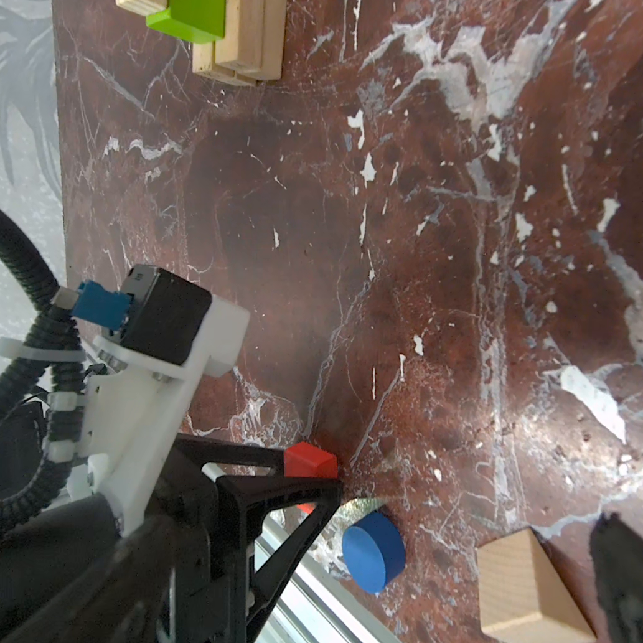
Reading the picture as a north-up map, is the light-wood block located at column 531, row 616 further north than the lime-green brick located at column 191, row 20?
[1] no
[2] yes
1
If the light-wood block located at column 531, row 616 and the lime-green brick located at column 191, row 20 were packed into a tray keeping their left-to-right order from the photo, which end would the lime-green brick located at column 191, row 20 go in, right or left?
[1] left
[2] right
1
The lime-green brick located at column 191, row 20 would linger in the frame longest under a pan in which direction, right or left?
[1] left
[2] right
1
